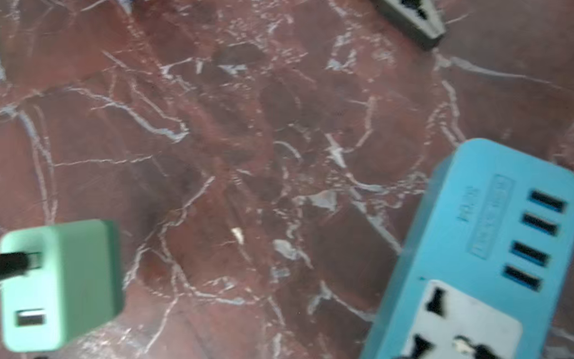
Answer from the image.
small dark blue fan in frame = N
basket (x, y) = No basket visible
lens-to-green USB adapter distance = 5.1 inches
light blue power strip pixel = (x=475, y=297)
